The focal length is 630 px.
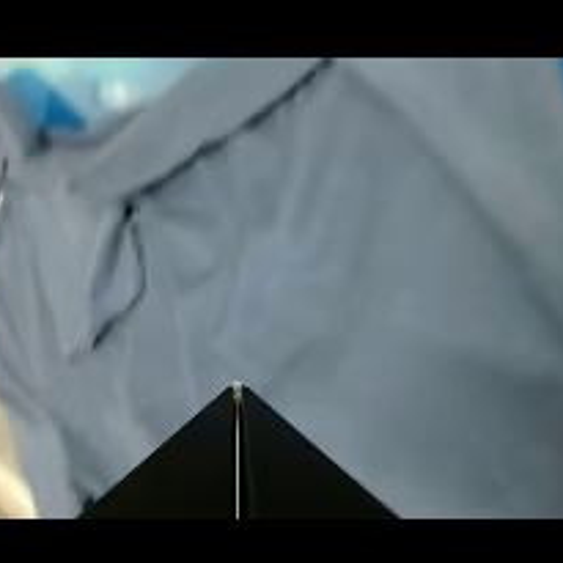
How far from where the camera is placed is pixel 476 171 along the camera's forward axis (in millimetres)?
296

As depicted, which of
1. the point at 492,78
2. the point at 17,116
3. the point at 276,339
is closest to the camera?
the point at 492,78

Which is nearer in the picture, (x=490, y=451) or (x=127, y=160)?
(x=490, y=451)

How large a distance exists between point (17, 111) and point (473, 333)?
0.500 metres

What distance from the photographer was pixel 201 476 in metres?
0.131

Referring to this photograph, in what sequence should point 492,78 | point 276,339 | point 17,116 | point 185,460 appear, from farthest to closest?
1. point 17,116
2. point 276,339
3. point 492,78
4. point 185,460

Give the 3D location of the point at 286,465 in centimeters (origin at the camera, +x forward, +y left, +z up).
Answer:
(13.9, -0.1, -4.1)

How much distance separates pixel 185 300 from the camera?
45.7cm

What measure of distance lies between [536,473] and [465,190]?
13.2 cm

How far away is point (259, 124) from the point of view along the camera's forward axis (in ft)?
1.277

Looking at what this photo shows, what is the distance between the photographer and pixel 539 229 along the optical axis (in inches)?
10.97

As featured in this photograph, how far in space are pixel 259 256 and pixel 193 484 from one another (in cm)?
27.7

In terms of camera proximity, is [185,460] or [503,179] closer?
[185,460]

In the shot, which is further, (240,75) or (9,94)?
(9,94)

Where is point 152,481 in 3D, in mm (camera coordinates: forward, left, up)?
(128, 27, -42)

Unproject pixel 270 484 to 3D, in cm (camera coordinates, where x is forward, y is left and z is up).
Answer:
(13.2, 0.2, -4.3)

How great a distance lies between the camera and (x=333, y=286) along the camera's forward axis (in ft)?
1.179

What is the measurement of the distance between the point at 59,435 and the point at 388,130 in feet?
1.675

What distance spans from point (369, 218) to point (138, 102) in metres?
0.226

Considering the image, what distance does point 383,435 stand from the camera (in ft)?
1.131

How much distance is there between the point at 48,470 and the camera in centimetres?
69.9

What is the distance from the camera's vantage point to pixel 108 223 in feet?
1.671

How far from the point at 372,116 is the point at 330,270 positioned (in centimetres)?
8.4
